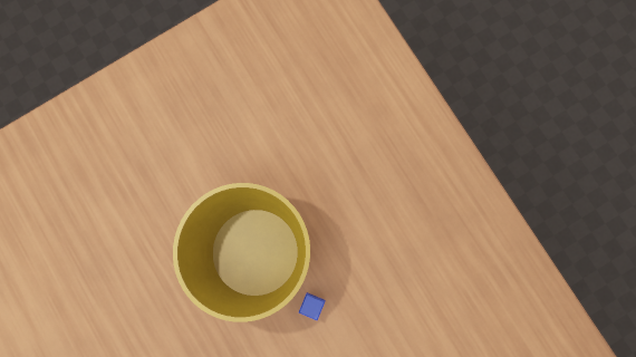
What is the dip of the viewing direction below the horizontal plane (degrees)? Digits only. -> 82
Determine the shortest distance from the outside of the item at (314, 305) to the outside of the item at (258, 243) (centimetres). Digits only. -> 1.5
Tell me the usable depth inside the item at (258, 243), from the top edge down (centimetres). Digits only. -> 8.0
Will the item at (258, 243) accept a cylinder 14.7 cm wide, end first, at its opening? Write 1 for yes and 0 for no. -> 0
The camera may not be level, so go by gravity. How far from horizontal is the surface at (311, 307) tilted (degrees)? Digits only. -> 0
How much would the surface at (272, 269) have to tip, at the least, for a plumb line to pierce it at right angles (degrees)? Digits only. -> 0
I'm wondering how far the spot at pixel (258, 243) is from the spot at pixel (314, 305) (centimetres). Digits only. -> 7.8
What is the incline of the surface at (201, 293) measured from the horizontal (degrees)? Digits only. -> 82
